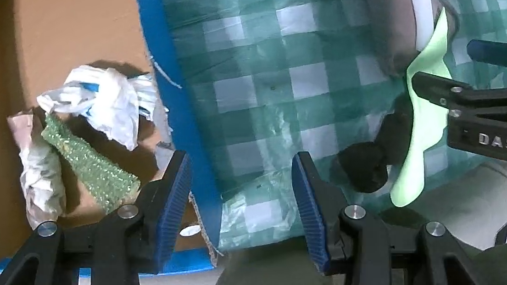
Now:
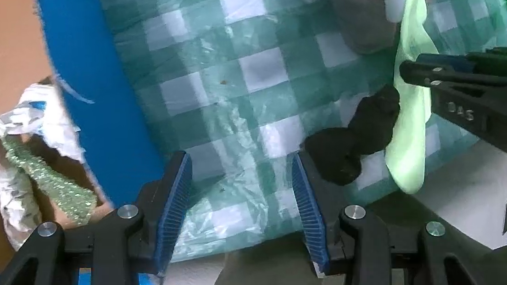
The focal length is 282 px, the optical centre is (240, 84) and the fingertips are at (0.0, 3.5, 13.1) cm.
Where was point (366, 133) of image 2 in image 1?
[389, 147]
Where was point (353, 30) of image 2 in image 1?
[387, 55]
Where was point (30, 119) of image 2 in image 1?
[80, 99]
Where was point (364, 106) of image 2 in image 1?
[388, 122]
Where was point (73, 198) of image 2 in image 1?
[113, 182]
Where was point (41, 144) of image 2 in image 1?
[85, 126]
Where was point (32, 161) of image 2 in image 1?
[76, 141]
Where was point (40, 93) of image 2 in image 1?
[91, 75]
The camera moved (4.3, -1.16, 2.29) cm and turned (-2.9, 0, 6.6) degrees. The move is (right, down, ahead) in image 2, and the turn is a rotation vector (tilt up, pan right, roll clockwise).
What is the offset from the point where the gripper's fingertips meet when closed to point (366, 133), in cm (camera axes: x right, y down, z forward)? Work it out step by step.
Match in image 1: (389, 147)
Lens distortion: too large to triangulate
Depth ≈ 20.0 cm
Right of the camera ≈ 9.8 cm
Down from the camera ≈ 3.8 cm
From the fingertips = (right, down, depth) − fingertips = (9.8, 3.8, 20.0) − (0.0, 3.5, 13.1) = (9.8, 0.3, 6.9) cm
If I closed now, would that point be between the fingertips? no
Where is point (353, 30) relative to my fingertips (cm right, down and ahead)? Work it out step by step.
Match in image 1: (387, 55)
Lens distortion: too large to triangulate
Depth ≈ 21.8 cm
Right of the camera ≈ 9.5 cm
Down from the camera ≈ -4.5 cm
From the fingertips = (right, down, depth) − fingertips = (9.5, -4.5, 21.8) − (0.0, 3.5, 13.1) = (9.5, -8.0, 8.7) cm
If I closed now, would that point be between the fingertips? no
